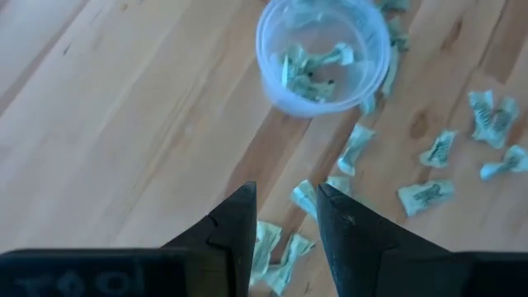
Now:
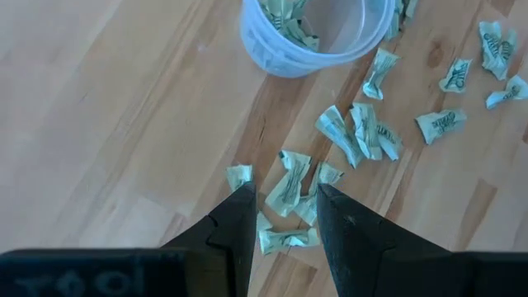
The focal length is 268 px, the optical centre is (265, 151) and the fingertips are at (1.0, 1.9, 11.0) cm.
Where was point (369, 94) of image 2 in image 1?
[343, 169]
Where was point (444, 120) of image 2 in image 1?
[427, 192]
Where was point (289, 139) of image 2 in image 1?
[266, 205]
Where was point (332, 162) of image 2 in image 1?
[305, 233]
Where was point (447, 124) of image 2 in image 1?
[431, 197]
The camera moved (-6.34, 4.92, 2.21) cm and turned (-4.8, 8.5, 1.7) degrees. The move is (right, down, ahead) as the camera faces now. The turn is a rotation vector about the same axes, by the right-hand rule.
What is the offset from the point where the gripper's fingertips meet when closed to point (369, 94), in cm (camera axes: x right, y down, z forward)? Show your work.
In image 1: (343, 169)
Lens distortion: small
Without the rotation = (343, 169) rotated by (4.8, -8.5, -1.7) degrees = (301, 145)
Shift in x = 301 − 369 = -68 px
Pixels from centre = 301 − 265 = 36 px
Depth = (focal length × move right − pixels from centre × move ahead) / shift = (268 × (-6.34) − 36 × 2.21) / (-68) = (-1699.12 − 79.56) / (-68) = -1778.68 / (-68) = 26.2 cm
Right of the camera = (x − centre x) × depth / focal length = (369 − 265) × 26.2 / 268 = 10.2 cm
Down from the camera = (y − centre y) × depth / focal length = (94 − 151) × 26.2 / 268 = -5.6 cm
From the fingertips = (right, down, depth) − fingertips = (10.2, -5.6, 26.2) − (1.0, 1.9, 11.0) = (9.2, -7.5, 15.2) cm
Would closing now pinch that exact spot? no
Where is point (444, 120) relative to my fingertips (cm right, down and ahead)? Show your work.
In image 1: (427, 192)
Lens distortion: small
Without the rotation = (427, 192) rotated by (4.8, -8.5, -1.7) degrees = (377, 163)
Shift in x = 377 − 444 = -67 px
Pixels from centre = 377 − 265 = 112 px
Depth = (focal length × move right − pixels from centre × move ahead) / shift = (268 × (-6.34) − 112 × 2.21) / (-67) = (-1699.12 − 247.52) / (-67) = -1946.64 / (-67) = 29.1 cm
Right of the camera ≈ 19.6 cm
Down from the camera ≈ -3.4 cm
From the fingertips = (right, down, depth) − fingertips = (19.6, -3.4, 29.1) − (1.0, 1.9, 11.0) = (18.6, -5.3, 18.1) cm
Would closing now pinch that exact spot? no
